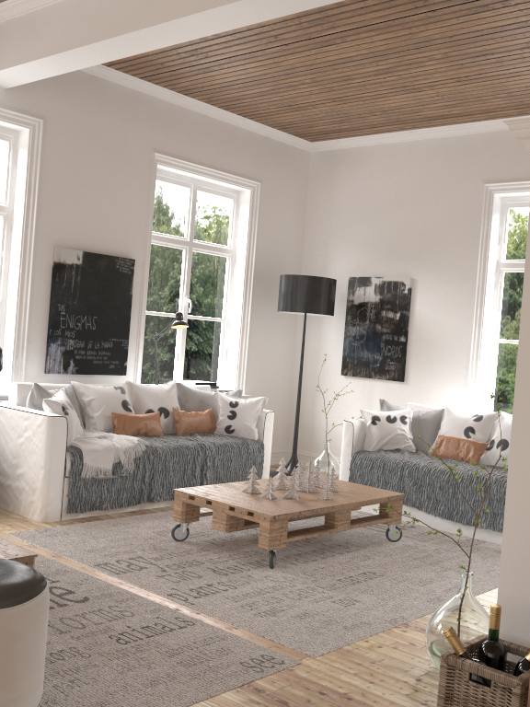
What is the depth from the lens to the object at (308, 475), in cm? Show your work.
Opposite edges: (309, 461), (308, 492)
True size across the view ≈ 18.7 cm
Apparent size = √((309 - 308)² + (492 - 461)²) = 31 px
Focal length ≈ 820 px
Distance = focal length · true size / apparent size = 820 · 18.7 / 31 = 494.6 cm
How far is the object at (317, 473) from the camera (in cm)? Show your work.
Opposite edges: (317, 458), (317, 489)
True size across the view ≈ 19.0 cm
Apparent size = 489 - 458 = 31 px
Distance = focal length · true size / apparent size = 820 · 19.0 / 31 = 502.6 cm
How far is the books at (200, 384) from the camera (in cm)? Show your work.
Opposite edges: (176, 382), (217, 384)
True size across the view ≈ 34.8 cm
Apparent size = √((217 - 176)² + (384 - 382)²) = 41 px
Distance = focal length · true size / apparent size = 820 · 34.8 / 41 = 696.0 cm
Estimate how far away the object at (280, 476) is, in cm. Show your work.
Opposite edges: (280, 458), (285, 490)
True size across the view ≈ 19.2 cm
Apparent size = √((285 - 280)² + (490 - 458)²) = 32 px
Distance = focal length · true size / apparent size = 820 · 19.2 / 32 = 492.0 cm
